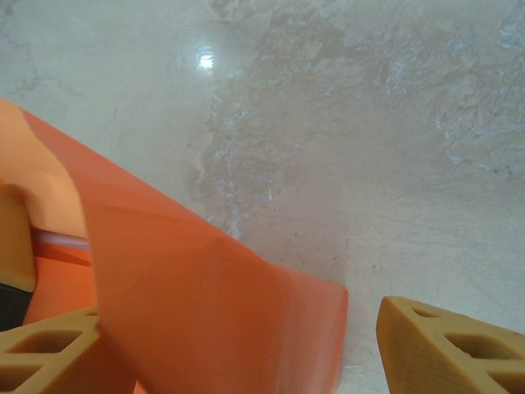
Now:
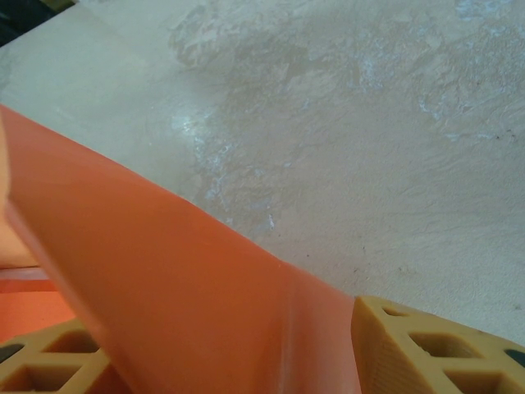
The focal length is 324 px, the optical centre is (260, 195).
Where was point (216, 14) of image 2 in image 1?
out of view
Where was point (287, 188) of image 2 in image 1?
[292, 168]
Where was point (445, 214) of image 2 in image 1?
[427, 228]
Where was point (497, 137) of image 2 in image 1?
[495, 170]
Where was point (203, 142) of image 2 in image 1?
[221, 101]
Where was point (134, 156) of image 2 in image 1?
[151, 98]
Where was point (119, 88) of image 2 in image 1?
[146, 21]
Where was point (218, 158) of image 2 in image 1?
[233, 122]
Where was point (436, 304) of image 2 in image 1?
hidden
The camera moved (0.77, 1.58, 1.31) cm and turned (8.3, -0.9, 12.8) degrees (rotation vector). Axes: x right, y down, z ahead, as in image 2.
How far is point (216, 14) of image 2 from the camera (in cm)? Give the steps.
Match in image 1: out of view, so can't triangulate
Depth: about 33.7 cm
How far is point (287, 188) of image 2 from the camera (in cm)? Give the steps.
Match in image 1: (292, 168)
Lens distortion: small
With the camera's turn undone = (292, 168) rotated by (-8.3, 0.9, -12.8) degrees = (295, 208)
Shift in y = 208 - 188 = 20 px
Pixels from centre = 208 - 195 = 13 px
Depth = (focal length * move down - pixels from centre * move ahead) / shift = (324 * 1.58 - 13 * 1.31) / 20 = (511.92 - 17.03) / 20 = 494.89 / 20 = 24.7 cm
